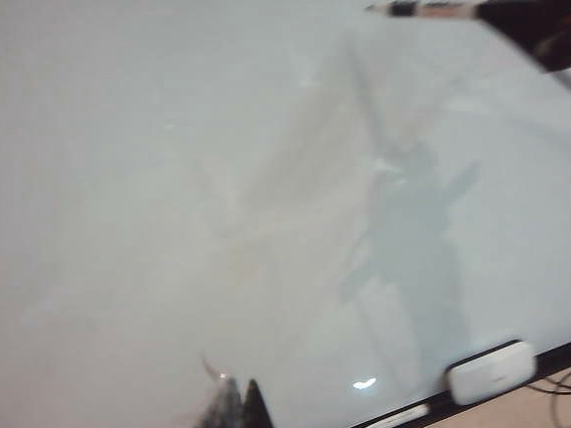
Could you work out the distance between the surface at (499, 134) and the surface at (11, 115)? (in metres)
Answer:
0.557 meters
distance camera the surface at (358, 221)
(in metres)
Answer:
0.571 meters
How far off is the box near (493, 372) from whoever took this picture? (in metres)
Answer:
0.652 meters
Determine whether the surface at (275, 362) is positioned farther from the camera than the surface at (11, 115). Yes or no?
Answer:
yes
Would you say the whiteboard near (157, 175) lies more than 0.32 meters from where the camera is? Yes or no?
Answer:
yes
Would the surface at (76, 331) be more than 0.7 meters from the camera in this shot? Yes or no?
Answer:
no
